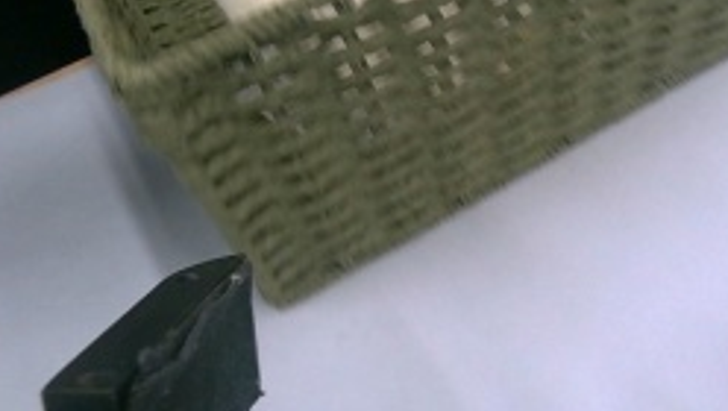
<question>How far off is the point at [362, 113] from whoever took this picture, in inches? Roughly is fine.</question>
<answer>Estimated at 8 inches.</answer>
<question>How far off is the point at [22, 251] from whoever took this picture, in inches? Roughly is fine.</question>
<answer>Estimated at 12 inches.</answer>
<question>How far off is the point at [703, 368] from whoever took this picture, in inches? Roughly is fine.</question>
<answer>Estimated at 8 inches.</answer>
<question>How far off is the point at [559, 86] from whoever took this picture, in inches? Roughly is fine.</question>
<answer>Estimated at 9 inches.</answer>
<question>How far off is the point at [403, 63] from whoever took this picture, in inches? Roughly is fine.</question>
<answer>Estimated at 8 inches.</answer>
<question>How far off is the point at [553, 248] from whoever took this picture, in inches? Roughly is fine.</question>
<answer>Estimated at 10 inches.</answer>
